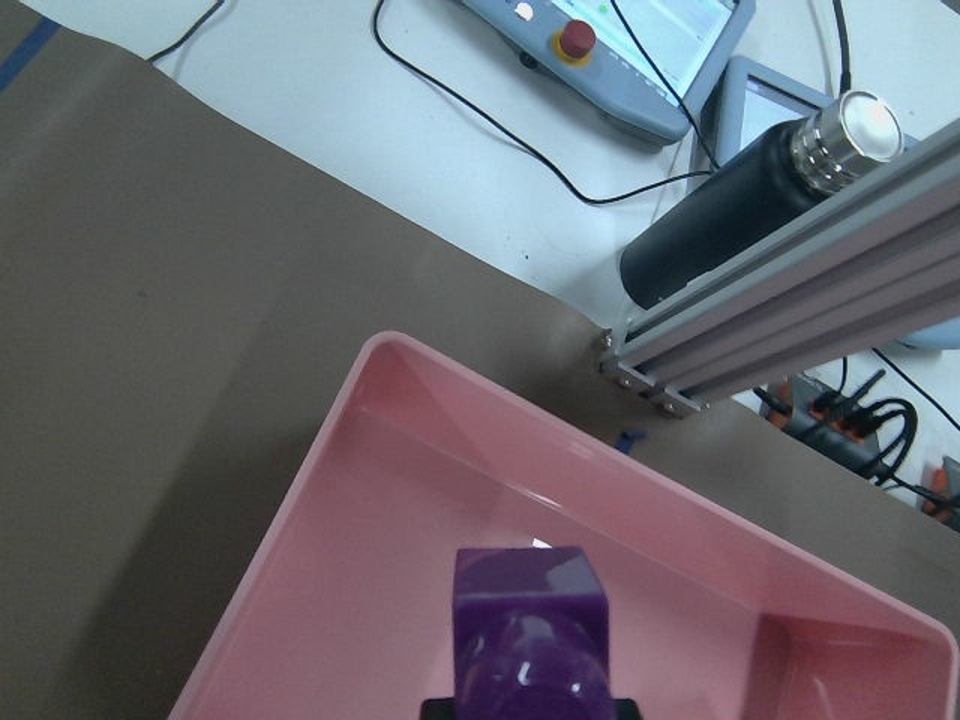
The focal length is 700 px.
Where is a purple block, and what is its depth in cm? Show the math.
Pixel: (531, 626)
Opposite edges: (455, 636), (608, 632)
Size in pixels = √((608 - 455)² + (636 - 632)²) = 153 px
Actual size ≈ 3.2 cm
Depth = focal length · actual size / size in pixels = 700 · 3.2 / 153 = 14.6 cm
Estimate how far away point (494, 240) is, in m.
0.568
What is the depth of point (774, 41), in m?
0.733
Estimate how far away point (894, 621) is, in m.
0.350
